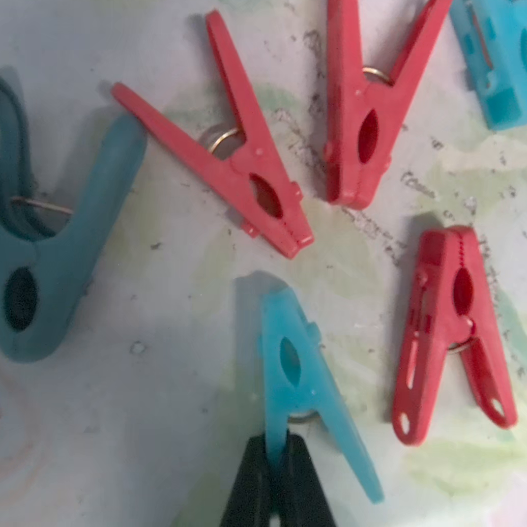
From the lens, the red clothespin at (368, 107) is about 8.0 cm away.
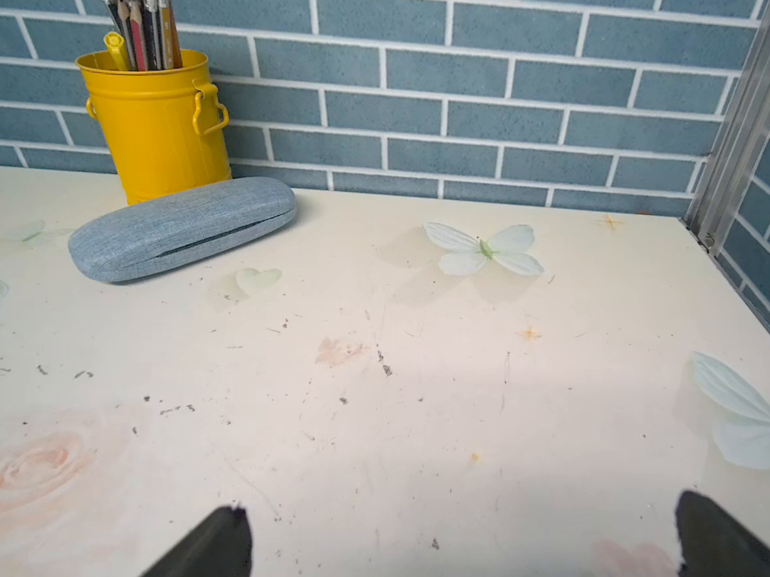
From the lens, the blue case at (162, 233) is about 32.8 cm away.
